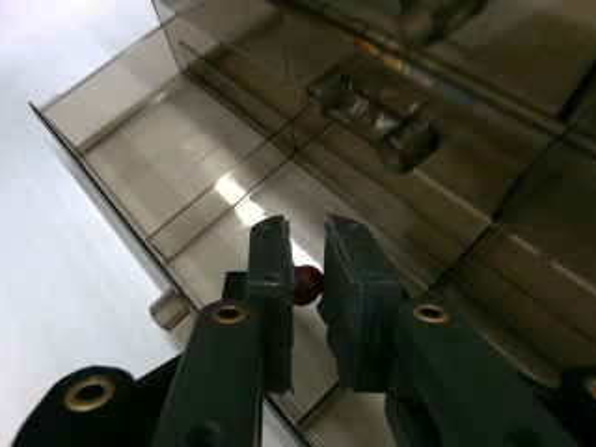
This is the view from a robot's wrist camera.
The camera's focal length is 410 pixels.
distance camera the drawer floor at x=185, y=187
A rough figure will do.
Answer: 6 in
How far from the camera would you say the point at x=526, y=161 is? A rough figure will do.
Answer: 3 in
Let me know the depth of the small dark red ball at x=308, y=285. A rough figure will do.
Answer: 4 in
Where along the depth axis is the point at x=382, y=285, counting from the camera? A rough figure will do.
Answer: 3 in
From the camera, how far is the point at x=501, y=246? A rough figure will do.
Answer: 4 in
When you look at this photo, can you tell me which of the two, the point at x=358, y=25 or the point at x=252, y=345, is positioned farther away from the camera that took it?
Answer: The point at x=358, y=25
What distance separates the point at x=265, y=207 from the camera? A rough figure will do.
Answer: 6 in
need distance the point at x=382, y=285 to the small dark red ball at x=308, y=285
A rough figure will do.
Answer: 1 in
